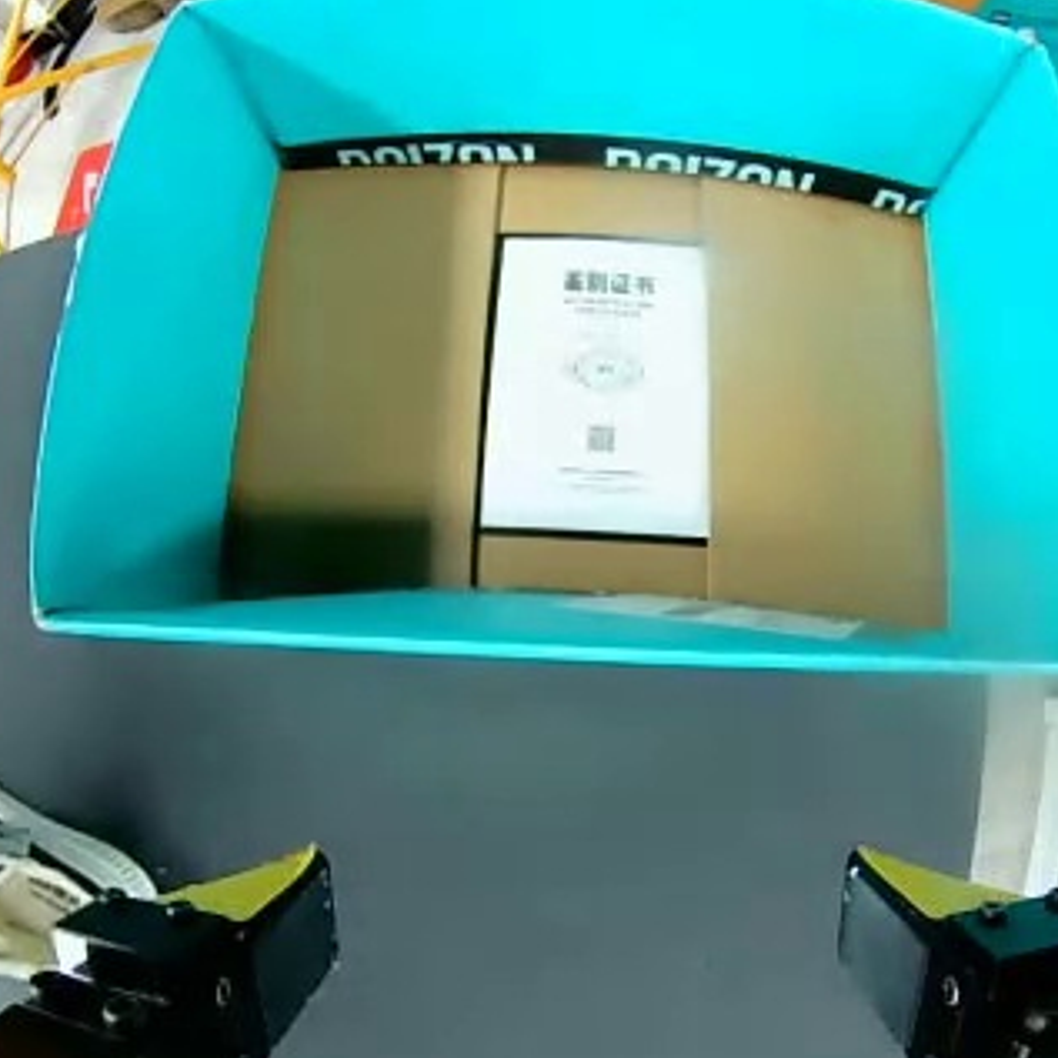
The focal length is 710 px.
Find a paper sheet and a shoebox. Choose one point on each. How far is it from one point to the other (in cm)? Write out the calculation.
Paper sheet: pixel (599, 378), depth ≈ 34.6 cm
Shoebox: pixel (1009, 328), depth ≈ 27.4 cm
Offset in the image plane ≈ 19.6 cm
Depth offset = 34.6 - 27.4 = 7.2 cm
Distance = √(offset in the image plane² + depth offset²) = √(19.6² + 7.2²) = 20.9 cm
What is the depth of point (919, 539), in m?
0.347
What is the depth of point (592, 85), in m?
0.275
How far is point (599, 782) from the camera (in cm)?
35.1
